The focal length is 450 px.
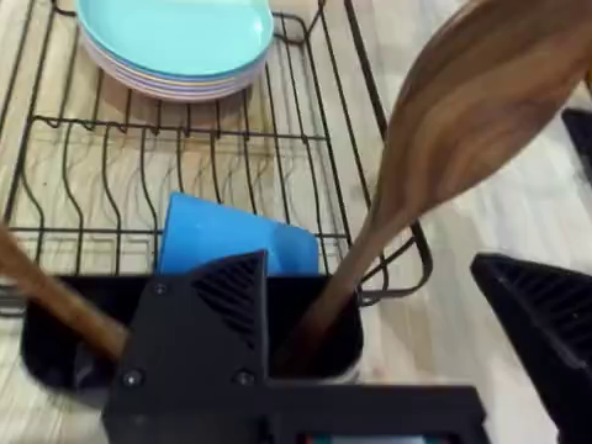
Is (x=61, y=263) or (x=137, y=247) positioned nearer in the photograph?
(x=61, y=263)

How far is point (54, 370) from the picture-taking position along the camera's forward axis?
195 millimetres

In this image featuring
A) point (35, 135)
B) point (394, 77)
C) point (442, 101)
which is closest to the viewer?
point (442, 101)

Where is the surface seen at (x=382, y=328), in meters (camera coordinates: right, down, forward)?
(0.072, 0.088, 0.375)

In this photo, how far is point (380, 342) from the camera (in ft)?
1.21

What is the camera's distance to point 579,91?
2.104 feet

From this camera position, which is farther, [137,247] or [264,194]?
[264,194]

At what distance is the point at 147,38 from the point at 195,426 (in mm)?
383

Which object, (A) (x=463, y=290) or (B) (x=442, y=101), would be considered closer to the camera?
(B) (x=442, y=101)

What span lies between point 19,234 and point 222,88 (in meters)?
0.20

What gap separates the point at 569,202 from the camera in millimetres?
518

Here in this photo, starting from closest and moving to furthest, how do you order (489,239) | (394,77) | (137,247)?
(137,247)
(489,239)
(394,77)

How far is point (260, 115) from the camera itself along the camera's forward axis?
18.06 inches

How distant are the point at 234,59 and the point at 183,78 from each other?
0.230 ft

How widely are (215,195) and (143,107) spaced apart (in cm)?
11.7

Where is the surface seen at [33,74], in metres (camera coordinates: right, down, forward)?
(-0.247, -0.139, 0.411)

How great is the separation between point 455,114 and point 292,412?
0.411 feet

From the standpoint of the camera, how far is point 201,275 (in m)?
0.15

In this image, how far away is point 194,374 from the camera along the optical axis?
113 millimetres

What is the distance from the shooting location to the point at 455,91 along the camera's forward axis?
0.561 ft

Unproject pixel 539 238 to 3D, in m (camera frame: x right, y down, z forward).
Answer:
(0.250, 0.017, 0.478)

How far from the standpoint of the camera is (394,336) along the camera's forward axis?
374 mm

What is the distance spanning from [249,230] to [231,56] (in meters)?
0.21
